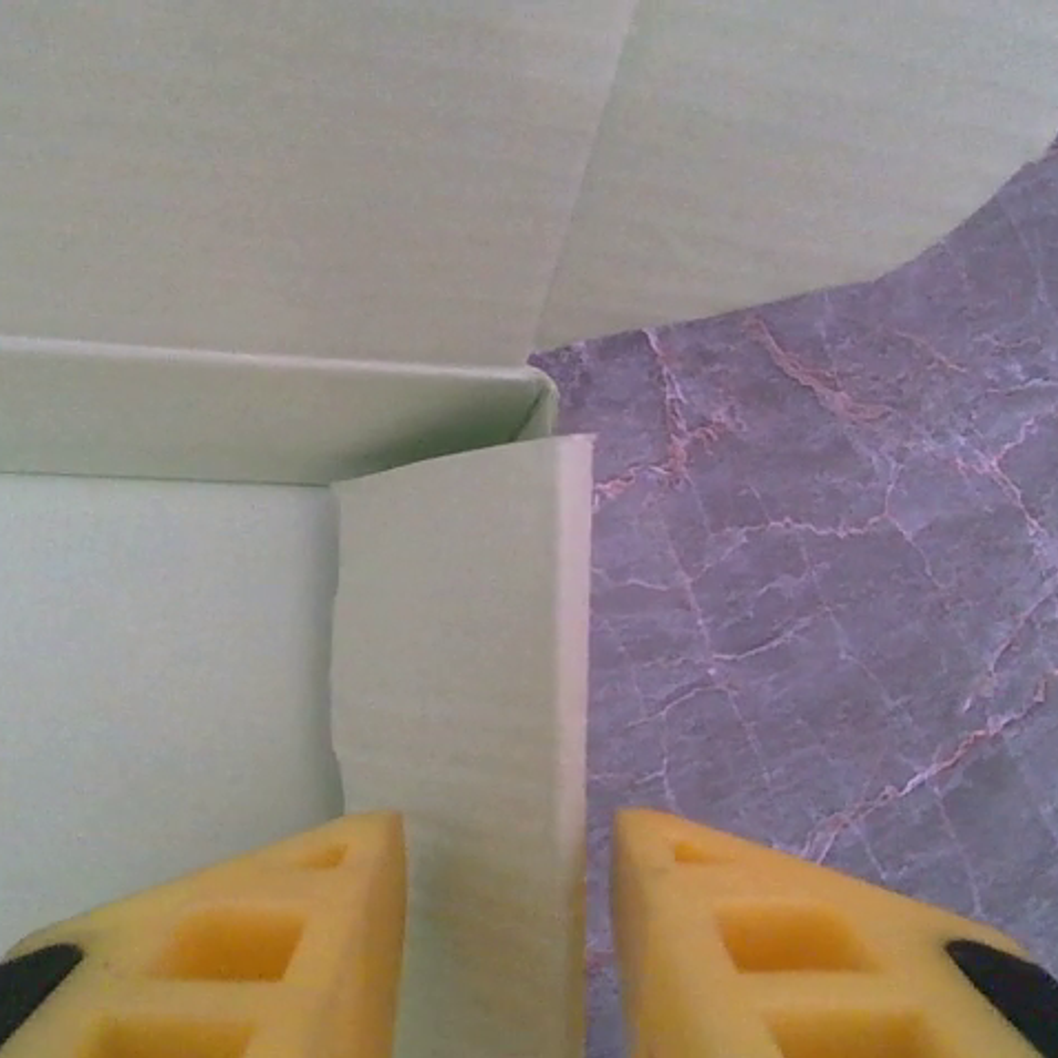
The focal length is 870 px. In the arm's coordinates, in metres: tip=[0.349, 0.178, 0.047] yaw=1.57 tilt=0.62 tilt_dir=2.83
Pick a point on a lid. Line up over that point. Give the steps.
Lid: at (465, 182)
Spot straight below the gripper: (510, 849)
Gap right in the image ~ -0.011 m
Gap up in the image ~ 0.057 m
Image right, in the arm's axes = (cos(yaw), sin(yaw)) = (cos(1.57), sin(1.57)) = (0.001, 1.000)
Image up, in the arm's axes = (-sin(yaw), cos(yaw)) = (-1.000, 0.001)
Move = gap right * image right + gap up * image up = -0.011 * (0.001, 1.000) + 0.057 * (-1.000, 0.001) = (-0.057, -0.011) m
Target = tip + move = (0.349, 0.178) + (-0.057, -0.011) = (0.292, 0.167) m
Length of the move = sqrt((-0.057)**2 + (-0.011)**2) = 0.058 m
Lined up to begin with (within 0.02 m)? 0.058 >= 0.02, so no
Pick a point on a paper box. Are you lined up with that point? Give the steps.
Paper box: at (191, 514)
Spot straight below the gripper: (510, 849)
Gap right in the image ~ -0.038 m
Gap up in the image ~ 0.040 m
Image right, in the arm's axes = (cos(yaw), sin(yaw)) = (cos(1.57), sin(1.57)) = (0.001, 1.000)
Image up, in the arm's axes = (-sin(yaw), cos(yaw)) = (-1.000, 0.001)
Move = gap right * image right + gap up * image up = -0.038 * (0.001, 1.000) + 0.040 * (-1.000, 0.001) = (-0.040, -0.038) m
Target = tip + move = (0.349, 0.178) + (-0.040, -0.038) = (0.309, 0.140) m
Length of the move = sqrt((-0.040)**2 + (-0.038)**2) = 0.055 m
Lined up (within 0.02 m)? 0.055 >= 0.02, so no
